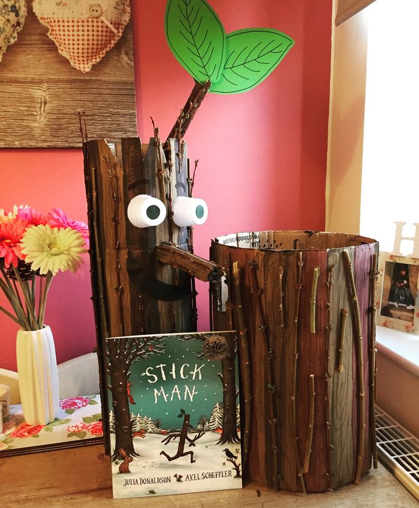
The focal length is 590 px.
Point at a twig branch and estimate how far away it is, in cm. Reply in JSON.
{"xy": [294, 370], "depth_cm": 91.8}
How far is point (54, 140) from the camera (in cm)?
129.0
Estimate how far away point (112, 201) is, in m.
0.95
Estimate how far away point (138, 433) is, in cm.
95.0
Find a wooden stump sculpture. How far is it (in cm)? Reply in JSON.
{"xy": [304, 354], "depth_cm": 91.5}
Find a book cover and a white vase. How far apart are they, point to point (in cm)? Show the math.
Book cover: at (173, 413), depth ≈ 95.4 cm
White vase: at (37, 376), depth ≈ 111.7 cm
Gap in the image plane ≈ 26.8 cm
Depth gap = 111.7 - 95.4 = 16.3 cm
Distance = sqrt(gap in the image plane^2 + depth gap^2) = sqrt(26.8^2 + 16.3^2) = 31.4 cm
